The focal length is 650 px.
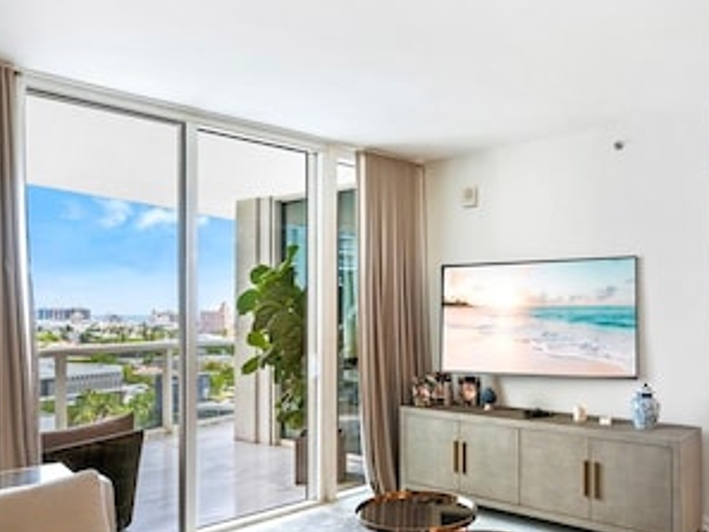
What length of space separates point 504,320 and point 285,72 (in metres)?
2.17

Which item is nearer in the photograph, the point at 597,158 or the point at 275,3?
the point at 275,3

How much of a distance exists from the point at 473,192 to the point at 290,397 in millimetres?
2004

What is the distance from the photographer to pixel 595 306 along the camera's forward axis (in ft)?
13.2

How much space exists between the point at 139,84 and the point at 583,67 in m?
2.25

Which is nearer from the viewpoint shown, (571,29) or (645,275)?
(571,29)

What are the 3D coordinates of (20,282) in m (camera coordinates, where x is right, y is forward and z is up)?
(-1.54, 3.31, -0.11)

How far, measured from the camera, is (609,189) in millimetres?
4081

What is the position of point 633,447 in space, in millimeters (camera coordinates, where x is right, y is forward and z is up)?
(1559, 3350, -1007)

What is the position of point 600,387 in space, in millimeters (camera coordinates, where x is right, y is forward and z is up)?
(1612, 4000, -795)

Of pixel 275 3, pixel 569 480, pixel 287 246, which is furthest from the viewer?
pixel 287 246

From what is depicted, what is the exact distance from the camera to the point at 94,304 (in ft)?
12.3

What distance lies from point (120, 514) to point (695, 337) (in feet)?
11.3

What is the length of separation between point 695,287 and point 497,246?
1.42 metres

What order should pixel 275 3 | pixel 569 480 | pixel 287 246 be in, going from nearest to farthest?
pixel 275 3 < pixel 569 480 < pixel 287 246

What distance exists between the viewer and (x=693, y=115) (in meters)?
3.73

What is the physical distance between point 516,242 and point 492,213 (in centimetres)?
31

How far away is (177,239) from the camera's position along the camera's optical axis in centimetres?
400

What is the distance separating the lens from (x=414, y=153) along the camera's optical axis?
4.94 m

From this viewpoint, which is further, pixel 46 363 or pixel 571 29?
pixel 46 363

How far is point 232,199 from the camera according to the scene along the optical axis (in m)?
4.43

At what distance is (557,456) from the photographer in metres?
3.66

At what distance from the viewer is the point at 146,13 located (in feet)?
9.35
